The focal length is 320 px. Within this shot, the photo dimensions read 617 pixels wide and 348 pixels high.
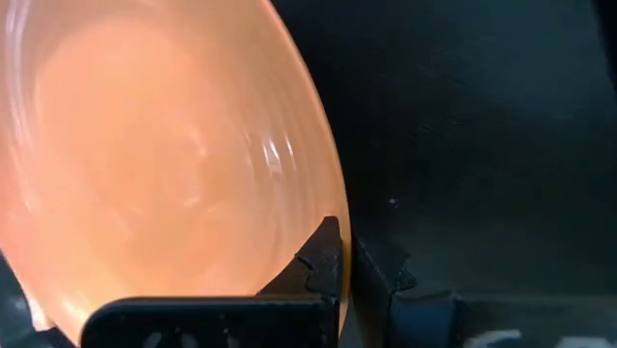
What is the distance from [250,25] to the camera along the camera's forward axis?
0.117m

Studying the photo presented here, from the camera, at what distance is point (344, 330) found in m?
0.158

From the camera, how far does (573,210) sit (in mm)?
112

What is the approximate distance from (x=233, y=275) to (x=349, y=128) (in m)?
0.084

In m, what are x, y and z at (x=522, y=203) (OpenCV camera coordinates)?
(0.082, 0.011, 0.118)

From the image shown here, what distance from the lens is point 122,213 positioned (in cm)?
15.5

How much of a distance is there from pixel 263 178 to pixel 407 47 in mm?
76

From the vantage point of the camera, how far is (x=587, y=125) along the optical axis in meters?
0.106

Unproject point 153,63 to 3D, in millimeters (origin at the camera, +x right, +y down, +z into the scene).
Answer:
(-65, -46, 133)

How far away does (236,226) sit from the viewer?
0.454ft

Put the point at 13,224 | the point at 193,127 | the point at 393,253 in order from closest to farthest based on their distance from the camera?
the point at 393,253 → the point at 193,127 → the point at 13,224

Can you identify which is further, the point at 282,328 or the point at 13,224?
the point at 13,224

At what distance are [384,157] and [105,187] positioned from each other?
13.4 cm

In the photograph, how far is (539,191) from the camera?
0.115 metres

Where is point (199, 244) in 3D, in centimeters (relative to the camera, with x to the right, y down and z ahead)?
(-5.0, 3.2, 14.5)

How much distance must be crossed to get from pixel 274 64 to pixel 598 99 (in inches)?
4.39

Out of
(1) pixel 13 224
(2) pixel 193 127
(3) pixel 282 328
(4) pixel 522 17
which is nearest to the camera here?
(3) pixel 282 328

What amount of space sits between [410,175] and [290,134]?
0.053m

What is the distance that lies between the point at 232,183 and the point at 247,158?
1.4 centimetres

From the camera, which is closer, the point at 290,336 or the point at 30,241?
the point at 290,336

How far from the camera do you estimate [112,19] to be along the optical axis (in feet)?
0.432

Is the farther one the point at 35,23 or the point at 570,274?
the point at 35,23

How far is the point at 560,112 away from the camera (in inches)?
4.24
